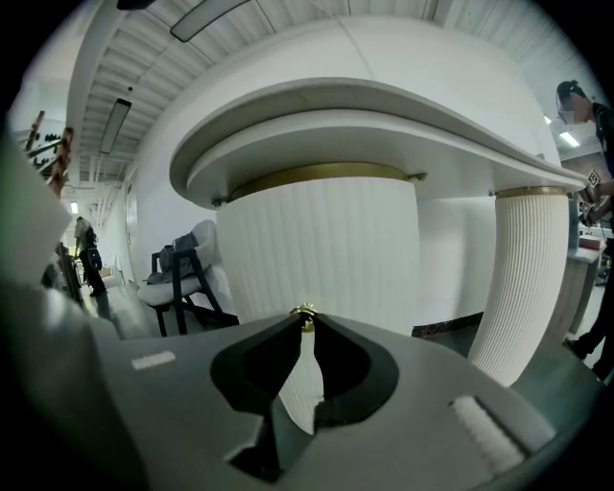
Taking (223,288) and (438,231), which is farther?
(223,288)

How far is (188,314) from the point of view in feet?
3.310

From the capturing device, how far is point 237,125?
7.9cm

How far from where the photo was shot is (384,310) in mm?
128

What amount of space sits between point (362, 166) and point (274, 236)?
111 millimetres

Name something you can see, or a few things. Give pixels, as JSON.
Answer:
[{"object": "dressing table", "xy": [384, 115]}, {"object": "top knob", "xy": [303, 310]}, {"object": "slim column", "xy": [523, 279]}]

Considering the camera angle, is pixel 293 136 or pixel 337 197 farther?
pixel 337 197

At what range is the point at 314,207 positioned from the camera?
0.114 m

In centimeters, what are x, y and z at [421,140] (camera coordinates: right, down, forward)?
(9.4, -8.8, 8.7)

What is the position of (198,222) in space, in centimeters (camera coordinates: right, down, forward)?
(-79.9, -16.1, 87.0)

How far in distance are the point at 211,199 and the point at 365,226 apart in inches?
8.13

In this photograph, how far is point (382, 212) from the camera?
0.384 ft

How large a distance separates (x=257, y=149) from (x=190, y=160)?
0.071 meters

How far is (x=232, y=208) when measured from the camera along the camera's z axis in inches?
5.27

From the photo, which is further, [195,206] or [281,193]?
[195,206]

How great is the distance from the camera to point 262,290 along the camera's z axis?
0.136 metres

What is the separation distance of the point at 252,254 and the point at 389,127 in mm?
157

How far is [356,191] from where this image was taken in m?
0.112
